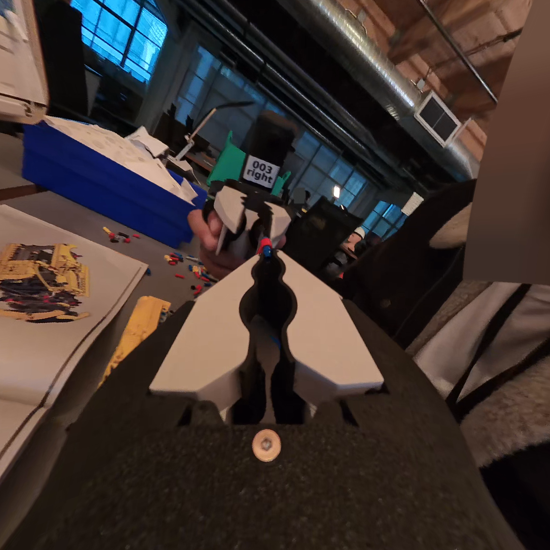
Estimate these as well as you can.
- Depth ordering question: the blue bin at pixel <93, 175> in front of the open instruction booklet at pixel <46, 300> relative to the camera? Write 1 for yes and 0 for no.
- 0
- Need the closer of the spot at pixel <81, 186> and the spot at pixel <491, 35> to the camera. Use a full sentence.
- Of the spot at pixel <81, 186> and the spot at pixel <491, 35>, nearest the camera position is the spot at pixel <81, 186>.
- The spot at pixel <378, 112> and the spot at pixel <125, 340>: which is further from the camera? Use a full sentence.
- Of the spot at pixel <378, 112> and the spot at pixel <125, 340>, the camera is farther from the spot at pixel <378, 112>.
- If I'm looking through this camera, how far away is the spot at pixel <168, 181>? Tell me briefly.
- The spot at pixel <168, 181> sits 508 millimeters from the camera.
